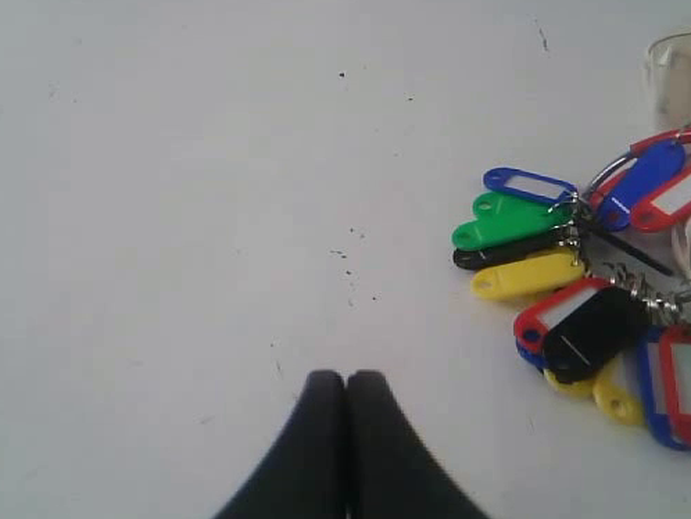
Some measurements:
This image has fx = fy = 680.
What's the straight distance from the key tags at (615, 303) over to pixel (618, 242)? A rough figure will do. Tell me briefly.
About 4 centimetres, straight-line.

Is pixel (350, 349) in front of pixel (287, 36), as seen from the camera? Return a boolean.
True

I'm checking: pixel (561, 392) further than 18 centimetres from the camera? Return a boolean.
True

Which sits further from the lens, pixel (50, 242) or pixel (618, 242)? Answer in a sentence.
Pixel (50, 242) is further.

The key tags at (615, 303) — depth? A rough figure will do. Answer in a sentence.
The key tags at (615, 303) sit about 26 centimetres away.

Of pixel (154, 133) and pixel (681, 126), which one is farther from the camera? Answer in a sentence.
Pixel (154, 133) is more distant.

